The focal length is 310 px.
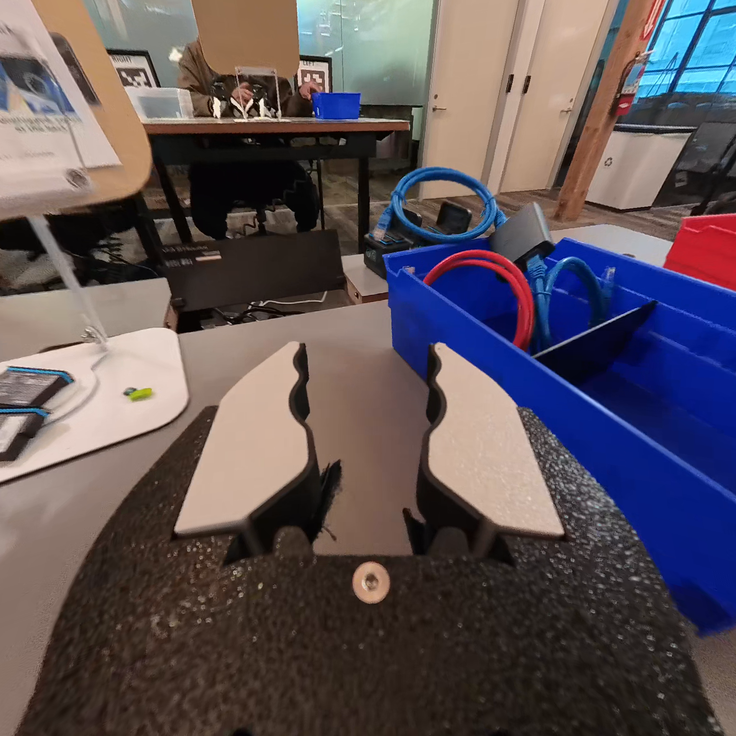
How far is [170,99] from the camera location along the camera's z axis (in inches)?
52.45

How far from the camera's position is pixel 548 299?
256 mm

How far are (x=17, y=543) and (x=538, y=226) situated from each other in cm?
44.5

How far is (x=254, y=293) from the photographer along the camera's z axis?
46.6 cm

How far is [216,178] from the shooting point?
156.6cm

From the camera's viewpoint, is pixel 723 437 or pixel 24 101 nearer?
pixel 24 101

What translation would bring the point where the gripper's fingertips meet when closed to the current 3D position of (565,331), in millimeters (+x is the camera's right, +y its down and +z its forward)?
(225, -33, 208)

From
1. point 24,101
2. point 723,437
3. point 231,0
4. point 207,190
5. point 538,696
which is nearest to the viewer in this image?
point 538,696

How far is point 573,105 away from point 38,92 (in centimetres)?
562.7

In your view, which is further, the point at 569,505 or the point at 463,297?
the point at 463,297

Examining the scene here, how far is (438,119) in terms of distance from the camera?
348.8cm

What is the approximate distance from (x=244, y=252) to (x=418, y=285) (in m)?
0.319

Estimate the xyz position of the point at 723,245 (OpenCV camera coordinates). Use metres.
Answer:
(0.418, -0.144, 0.363)

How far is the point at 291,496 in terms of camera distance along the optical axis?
2.65 inches

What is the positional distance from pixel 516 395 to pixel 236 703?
187 millimetres

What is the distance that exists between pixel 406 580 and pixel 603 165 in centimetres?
510.2

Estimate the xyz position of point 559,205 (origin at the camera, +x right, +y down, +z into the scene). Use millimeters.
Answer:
(2001, -1704, 3234)

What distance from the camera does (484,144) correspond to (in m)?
3.852

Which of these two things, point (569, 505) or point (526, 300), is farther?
point (526, 300)

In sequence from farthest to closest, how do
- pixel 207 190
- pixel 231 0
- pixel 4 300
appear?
1. pixel 207 190
2. pixel 231 0
3. pixel 4 300

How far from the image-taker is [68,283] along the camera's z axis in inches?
10.93

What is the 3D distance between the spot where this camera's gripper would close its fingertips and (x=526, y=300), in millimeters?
178

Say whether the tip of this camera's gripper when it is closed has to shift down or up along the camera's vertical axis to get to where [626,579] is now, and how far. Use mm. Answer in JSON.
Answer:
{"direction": "down", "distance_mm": 46}

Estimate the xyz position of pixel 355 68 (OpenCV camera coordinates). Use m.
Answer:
(-0.120, -2.884, 2.977)

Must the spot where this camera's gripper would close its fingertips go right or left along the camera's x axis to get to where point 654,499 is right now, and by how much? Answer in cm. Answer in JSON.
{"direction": "right", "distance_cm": 12.6}

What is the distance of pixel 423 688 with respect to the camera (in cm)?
4.0

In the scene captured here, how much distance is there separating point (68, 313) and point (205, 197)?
1630 millimetres
